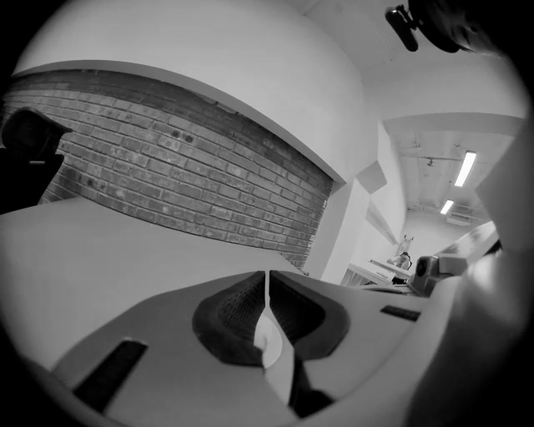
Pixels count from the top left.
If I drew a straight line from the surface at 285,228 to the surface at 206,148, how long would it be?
663 mm

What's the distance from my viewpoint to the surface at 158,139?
424 mm

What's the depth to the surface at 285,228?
833 mm

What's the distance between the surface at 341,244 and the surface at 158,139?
1312 mm

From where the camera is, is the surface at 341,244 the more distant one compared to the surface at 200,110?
Yes

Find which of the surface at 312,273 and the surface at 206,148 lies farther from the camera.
The surface at 312,273

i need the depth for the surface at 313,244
983 mm

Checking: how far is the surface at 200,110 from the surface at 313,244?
1166 mm

